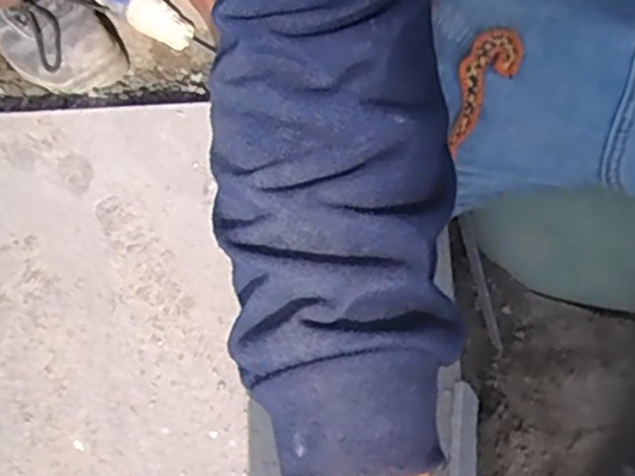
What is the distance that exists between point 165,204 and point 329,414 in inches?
19.29

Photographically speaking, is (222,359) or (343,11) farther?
(222,359)

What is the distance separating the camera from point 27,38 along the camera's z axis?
0.820 metres

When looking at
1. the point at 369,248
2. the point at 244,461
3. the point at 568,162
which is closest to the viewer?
the point at 369,248

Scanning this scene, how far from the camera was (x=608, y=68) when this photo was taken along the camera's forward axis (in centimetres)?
39.3

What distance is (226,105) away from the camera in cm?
25.4

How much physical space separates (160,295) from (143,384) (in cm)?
8.0

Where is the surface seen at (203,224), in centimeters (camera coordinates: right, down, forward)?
(-10.7, -1.3, 66.3)

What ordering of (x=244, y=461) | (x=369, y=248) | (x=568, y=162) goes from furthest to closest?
(x=244, y=461), (x=568, y=162), (x=369, y=248)

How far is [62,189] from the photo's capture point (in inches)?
27.32

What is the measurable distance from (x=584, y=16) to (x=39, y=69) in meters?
0.616

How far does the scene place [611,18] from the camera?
400 millimetres

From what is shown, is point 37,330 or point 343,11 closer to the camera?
point 343,11

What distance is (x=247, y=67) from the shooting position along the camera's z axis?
0.249m

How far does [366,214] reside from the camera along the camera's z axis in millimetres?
233

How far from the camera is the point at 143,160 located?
69.5 cm

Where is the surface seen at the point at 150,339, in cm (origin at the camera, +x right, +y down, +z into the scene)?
(-14.8, 9.1, 63.3)

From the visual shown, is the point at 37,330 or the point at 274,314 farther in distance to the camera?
the point at 37,330

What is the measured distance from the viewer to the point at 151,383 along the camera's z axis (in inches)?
24.43

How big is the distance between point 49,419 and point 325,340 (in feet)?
1.553

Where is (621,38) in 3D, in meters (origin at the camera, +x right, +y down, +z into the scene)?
(0.168, -0.110, 0.388)

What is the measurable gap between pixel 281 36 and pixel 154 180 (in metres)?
0.474

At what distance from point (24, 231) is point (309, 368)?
0.531 meters
